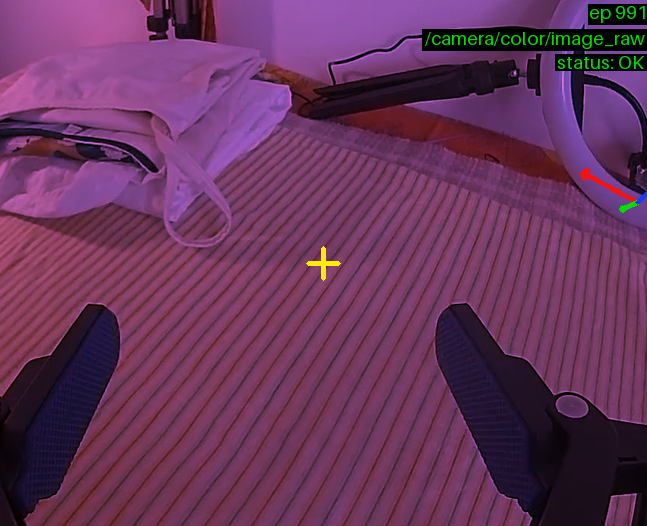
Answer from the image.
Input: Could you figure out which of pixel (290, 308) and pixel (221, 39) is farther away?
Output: pixel (221, 39)
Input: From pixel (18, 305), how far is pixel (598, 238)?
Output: 431 millimetres
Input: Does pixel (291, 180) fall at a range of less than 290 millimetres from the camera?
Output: no
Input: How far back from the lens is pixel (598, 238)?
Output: 338 millimetres
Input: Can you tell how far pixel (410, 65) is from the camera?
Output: 467 millimetres
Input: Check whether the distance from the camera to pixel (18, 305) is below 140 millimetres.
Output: no
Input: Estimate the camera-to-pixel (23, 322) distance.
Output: 264 millimetres
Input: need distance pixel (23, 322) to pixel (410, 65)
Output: 432 millimetres
